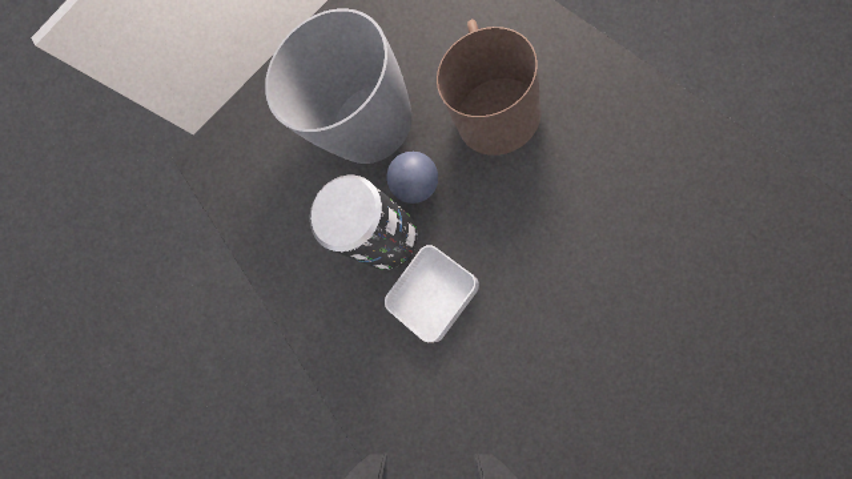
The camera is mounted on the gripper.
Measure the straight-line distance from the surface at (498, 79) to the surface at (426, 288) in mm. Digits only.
255
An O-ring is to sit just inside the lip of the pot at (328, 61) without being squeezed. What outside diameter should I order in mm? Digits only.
133
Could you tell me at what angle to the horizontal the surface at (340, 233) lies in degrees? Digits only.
0
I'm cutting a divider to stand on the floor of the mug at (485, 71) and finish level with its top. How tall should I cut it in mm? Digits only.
84
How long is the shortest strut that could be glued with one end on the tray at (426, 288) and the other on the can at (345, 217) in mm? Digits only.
11
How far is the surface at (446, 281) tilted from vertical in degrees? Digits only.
90
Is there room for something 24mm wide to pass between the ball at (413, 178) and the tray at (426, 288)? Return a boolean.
true
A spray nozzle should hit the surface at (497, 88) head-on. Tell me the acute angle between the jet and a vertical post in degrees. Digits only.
0
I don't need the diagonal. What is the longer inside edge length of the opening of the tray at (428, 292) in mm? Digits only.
81
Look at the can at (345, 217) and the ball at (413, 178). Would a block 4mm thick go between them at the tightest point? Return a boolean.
true
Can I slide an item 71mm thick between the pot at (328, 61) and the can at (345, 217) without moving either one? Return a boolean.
false
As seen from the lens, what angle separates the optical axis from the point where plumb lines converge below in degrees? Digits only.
22
